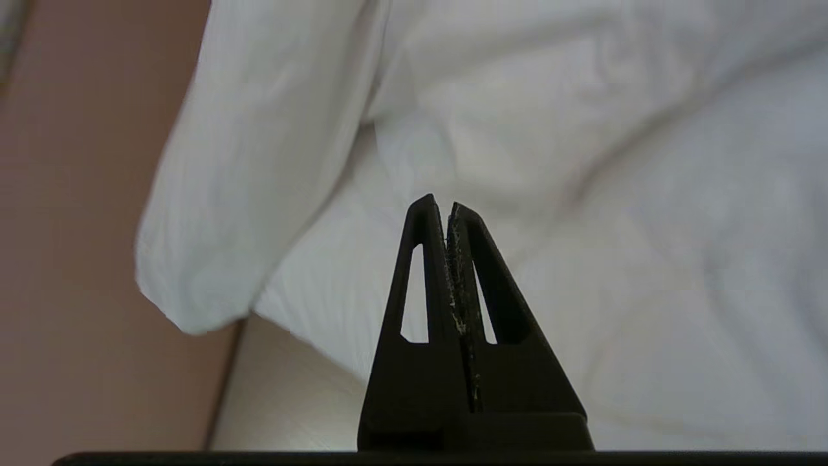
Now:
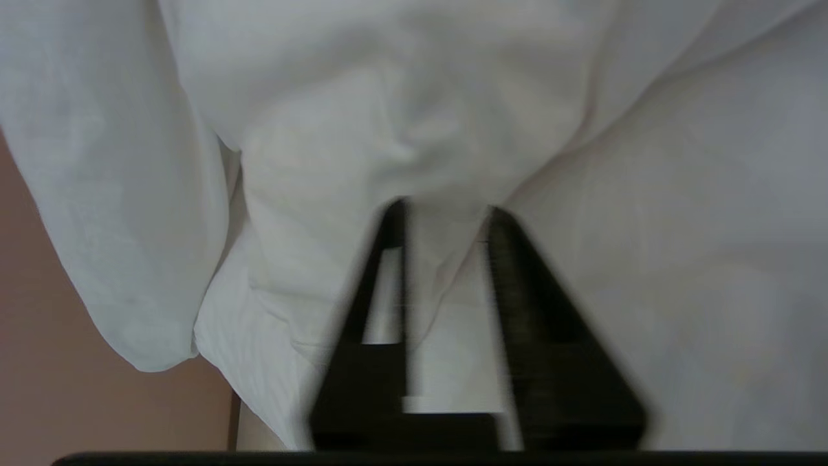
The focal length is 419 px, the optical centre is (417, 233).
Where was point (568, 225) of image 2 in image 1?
[639, 163]
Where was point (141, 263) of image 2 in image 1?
[253, 200]
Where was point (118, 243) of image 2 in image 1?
[244, 178]
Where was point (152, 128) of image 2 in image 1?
[320, 85]
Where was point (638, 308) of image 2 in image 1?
[683, 210]
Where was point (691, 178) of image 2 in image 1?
[722, 129]
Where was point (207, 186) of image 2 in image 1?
[330, 141]
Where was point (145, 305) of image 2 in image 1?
[231, 245]
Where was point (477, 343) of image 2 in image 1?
[562, 246]
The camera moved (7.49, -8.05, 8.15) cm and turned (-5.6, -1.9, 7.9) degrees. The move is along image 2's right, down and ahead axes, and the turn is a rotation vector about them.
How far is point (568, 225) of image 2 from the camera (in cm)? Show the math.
In image 1: (639, 163)
Lens distortion: small
Corrected for the turn = (639, 163) rotated by (5.6, 1.9, -7.9) degrees = (648, 86)
Disparity in y = 86 - 225 = -139 px
Pixels from centre = 86 - 233 = -147 px
Depth = (focal length * move down - pixels from centre * move ahead) / disparity = (419 * (-8.05) - (-147) * 8.15) / (-139) = (-3372.95 - (-1198.05)) / (-139) = -2174.9 / (-139) = 15.6 cm
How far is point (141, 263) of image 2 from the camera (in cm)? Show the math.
In image 1: (253, 200)
Lens distortion: small
Corrected for the turn = (253, 200) rotated by (5.6, 1.9, -7.9) degrees = (262, 181)
Disparity in x = 262 - 141 = 121 px
Pixels from centre = 262 - 417 = -155 px
Depth = (focal length * move right - pixels from centre * move ahead) / disparity = (419 * 7.49 - (-155) * 8.15) / 121 = (3138.31 - (-1263.25)) / 121 = 4401.56 / 121 = 36.4 cm
